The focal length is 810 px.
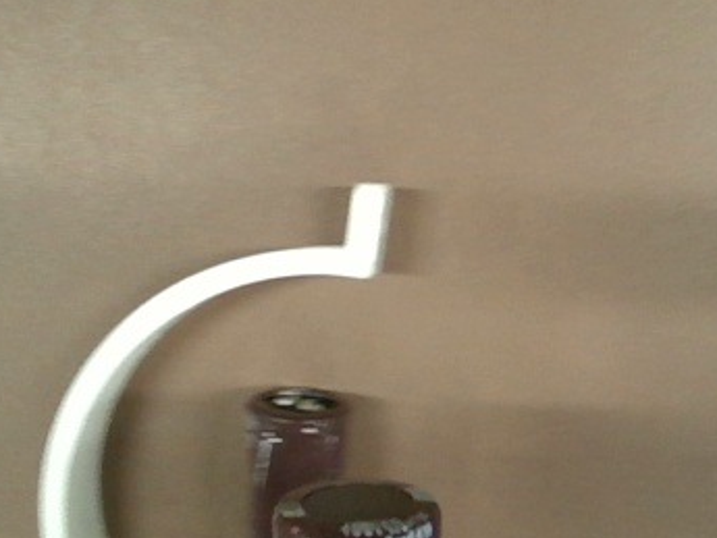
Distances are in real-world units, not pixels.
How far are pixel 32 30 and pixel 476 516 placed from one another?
0.196 m

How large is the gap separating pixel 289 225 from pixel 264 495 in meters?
0.078

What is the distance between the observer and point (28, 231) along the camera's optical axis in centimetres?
24.9

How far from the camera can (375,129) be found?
9.25 inches

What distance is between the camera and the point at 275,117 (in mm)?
237

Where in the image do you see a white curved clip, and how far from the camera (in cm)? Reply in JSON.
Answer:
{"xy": [73, 464], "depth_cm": 23.3}

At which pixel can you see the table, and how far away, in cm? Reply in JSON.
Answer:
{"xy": [612, 67], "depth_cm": 22.6}

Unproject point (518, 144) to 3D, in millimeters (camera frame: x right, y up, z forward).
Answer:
(46, 35, 231)

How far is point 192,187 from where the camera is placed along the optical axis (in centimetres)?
24.2

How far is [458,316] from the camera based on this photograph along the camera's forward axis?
0.239m

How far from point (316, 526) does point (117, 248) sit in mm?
140

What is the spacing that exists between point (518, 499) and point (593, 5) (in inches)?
5.79

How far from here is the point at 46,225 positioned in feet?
0.815

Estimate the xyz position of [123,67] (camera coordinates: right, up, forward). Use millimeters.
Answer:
(-67, 58, 240)

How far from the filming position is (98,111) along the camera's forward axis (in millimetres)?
243

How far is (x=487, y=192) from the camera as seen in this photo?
0.767 ft
